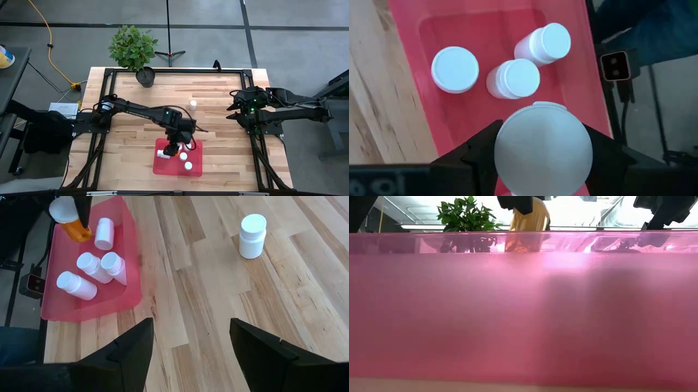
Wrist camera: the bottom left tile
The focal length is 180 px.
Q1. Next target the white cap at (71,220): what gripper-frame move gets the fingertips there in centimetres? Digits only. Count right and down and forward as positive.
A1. [-17.8, -6.7, +20.1]

